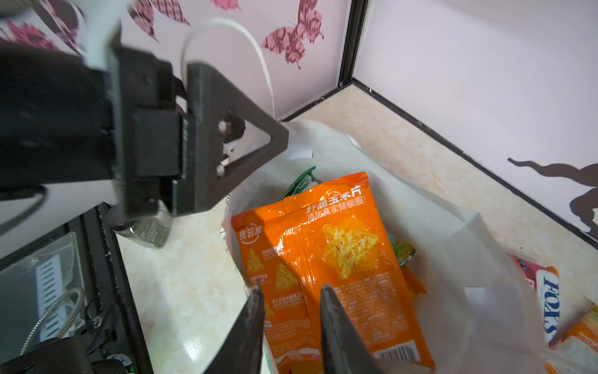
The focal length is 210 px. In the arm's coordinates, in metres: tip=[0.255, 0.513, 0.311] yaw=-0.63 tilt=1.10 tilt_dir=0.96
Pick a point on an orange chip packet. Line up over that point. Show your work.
Orange chip packet: pixel (318, 234)
Going straight down, the gripper lands at: (292, 316)
Gap right in the picture ~ 0.023 m
Gap up in the picture ~ 0.053 m
Picture right, in the arm's axes = (cos(yaw), sin(yaw)) = (cos(-0.63), sin(-0.63)) = (0.808, -0.589)
Picture up, in the arm's axes = (-sin(yaw), cos(yaw)) = (0.589, 0.808)
Move = gap right * picture right + gap up * picture up = 0.023 * (0.808, -0.589) + 0.053 * (0.589, 0.808) = (0.050, 0.029) m
New position = tip + move = (0.255, 0.513) + (0.050, 0.029) = (0.305, 0.542) m
Length of the move = sqrt(0.050**2 + 0.029**2) = 0.058 m
Lined up already (within 0.02 m)? 0.058 >= 0.02, so no
